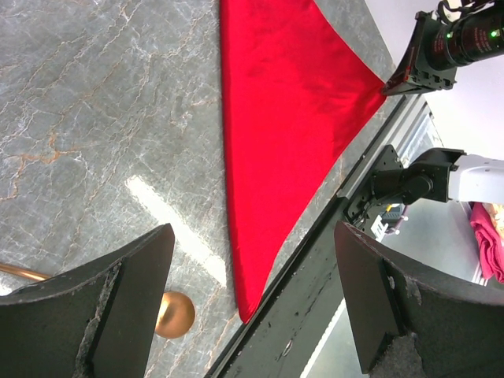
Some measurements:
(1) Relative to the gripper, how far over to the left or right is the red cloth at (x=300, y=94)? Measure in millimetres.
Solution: Right by 73 mm
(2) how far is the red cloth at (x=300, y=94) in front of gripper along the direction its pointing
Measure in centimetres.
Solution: 35.1 cm
